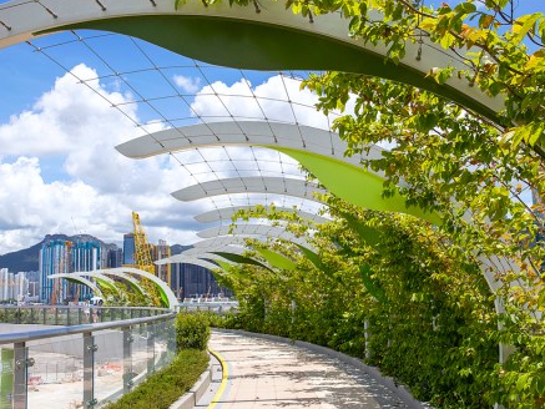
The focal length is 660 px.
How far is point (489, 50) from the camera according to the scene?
4238 millimetres

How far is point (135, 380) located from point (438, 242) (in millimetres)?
5190

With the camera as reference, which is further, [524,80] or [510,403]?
[510,403]

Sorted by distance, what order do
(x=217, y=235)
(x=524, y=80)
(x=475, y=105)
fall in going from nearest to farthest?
(x=524, y=80) → (x=475, y=105) → (x=217, y=235)

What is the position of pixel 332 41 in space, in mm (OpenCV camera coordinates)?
(578, -1578, 6445)

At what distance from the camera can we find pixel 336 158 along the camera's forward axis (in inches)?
509

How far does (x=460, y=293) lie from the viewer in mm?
9258

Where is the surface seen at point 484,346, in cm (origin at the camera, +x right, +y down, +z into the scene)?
(267, 179, 843)

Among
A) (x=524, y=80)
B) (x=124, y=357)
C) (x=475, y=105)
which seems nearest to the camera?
(x=524, y=80)

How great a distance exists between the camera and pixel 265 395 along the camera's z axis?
13.0 meters

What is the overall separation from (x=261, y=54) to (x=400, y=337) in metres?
7.13

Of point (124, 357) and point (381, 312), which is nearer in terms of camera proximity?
point (124, 357)

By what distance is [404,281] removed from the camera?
1027 centimetres

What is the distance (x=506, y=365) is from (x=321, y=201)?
11245 millimetres

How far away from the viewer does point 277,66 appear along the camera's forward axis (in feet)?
22.7

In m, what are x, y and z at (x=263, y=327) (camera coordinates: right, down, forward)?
(-0.42, 5.85, 31.23)

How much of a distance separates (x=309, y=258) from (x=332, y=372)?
6.73 m

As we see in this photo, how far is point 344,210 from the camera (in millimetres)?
14166

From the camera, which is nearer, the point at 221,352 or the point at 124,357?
the point at 124,357

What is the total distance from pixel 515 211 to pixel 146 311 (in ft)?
60.5

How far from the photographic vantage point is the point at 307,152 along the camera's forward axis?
13288mm

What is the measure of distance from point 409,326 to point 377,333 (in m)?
3.35

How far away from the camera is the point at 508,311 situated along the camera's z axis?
695cm
